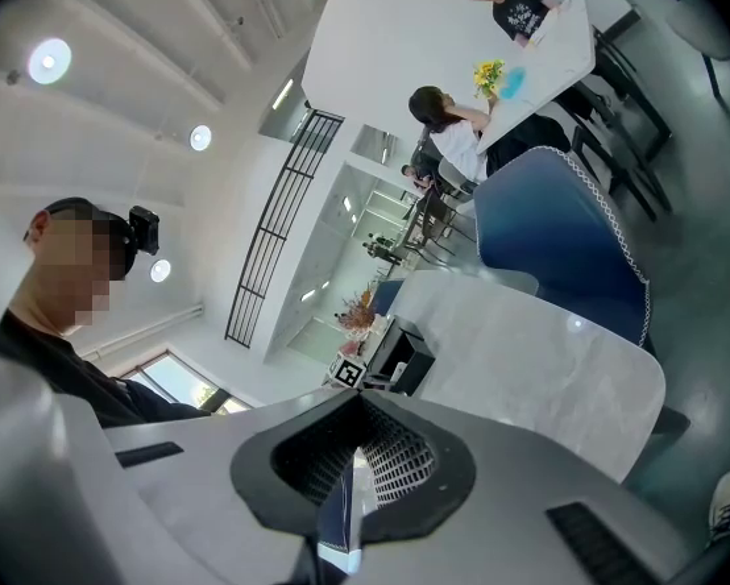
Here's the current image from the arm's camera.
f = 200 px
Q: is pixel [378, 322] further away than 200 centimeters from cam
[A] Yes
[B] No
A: [B]
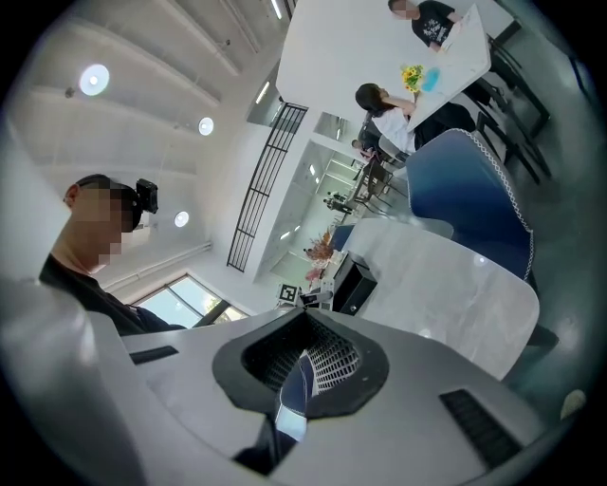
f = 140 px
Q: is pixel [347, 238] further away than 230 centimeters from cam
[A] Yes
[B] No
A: [B]
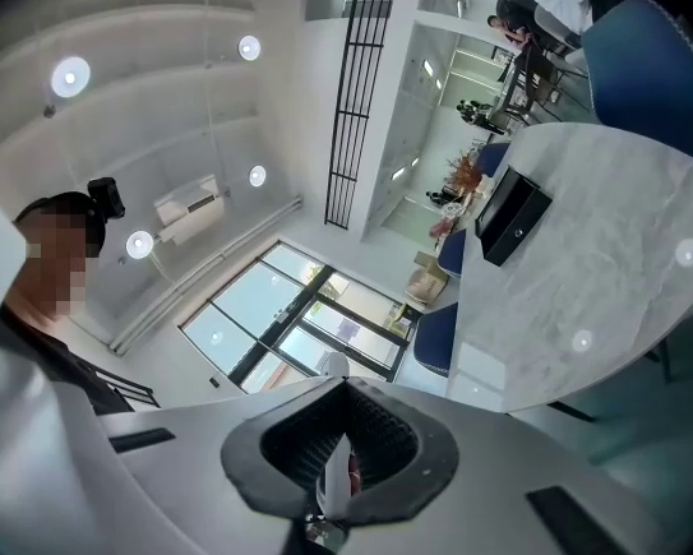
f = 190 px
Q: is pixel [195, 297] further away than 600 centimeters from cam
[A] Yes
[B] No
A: [B]
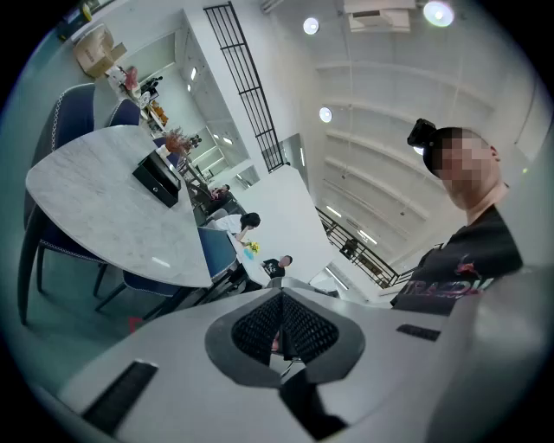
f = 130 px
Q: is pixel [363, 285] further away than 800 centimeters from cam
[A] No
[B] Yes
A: [A]
